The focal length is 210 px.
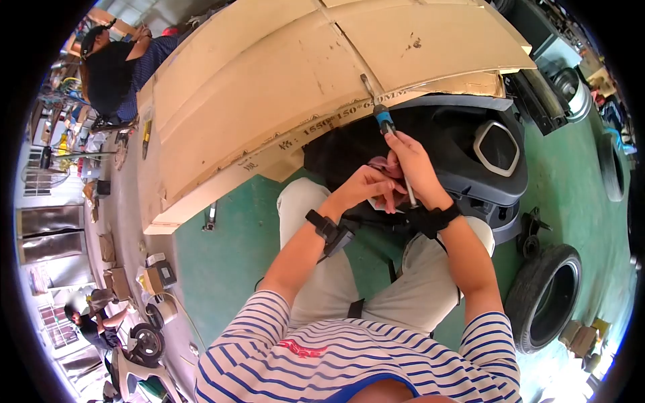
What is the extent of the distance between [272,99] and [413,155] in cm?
30.8

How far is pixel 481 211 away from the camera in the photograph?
1.905ft

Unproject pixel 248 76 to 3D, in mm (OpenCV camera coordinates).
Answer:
(-198, -343, 395)

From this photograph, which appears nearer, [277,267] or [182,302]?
[277,267]

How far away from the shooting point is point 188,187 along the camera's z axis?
0.459m

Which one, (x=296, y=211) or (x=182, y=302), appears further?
(x=182, y=302)

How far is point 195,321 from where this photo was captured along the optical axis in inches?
43.18

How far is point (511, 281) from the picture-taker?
0.767 meters

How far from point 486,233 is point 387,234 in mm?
456

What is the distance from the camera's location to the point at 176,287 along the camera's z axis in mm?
1114

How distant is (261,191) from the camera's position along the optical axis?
0.975m

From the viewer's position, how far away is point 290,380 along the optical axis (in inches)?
6.07

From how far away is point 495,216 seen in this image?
619 mm

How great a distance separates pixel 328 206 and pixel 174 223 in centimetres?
68.0

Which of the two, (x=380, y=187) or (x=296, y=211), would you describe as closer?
(x=380, y=187)

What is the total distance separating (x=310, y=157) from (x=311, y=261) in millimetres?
375

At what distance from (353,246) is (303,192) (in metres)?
0.496

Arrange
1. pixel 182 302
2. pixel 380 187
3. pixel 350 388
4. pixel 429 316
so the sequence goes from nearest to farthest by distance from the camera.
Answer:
pixel 350 388 < pixel 380 187 < pixel 429 316 < pixel 182 302

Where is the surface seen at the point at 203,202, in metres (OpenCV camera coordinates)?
(-0.440, -0.047, 0.627)

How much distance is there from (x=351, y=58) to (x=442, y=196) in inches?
12.97

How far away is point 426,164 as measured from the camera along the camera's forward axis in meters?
0.284

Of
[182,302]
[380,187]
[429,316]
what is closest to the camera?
[380,187]

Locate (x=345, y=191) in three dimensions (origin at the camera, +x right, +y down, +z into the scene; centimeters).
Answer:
(2.9, -4.3, 35.9)
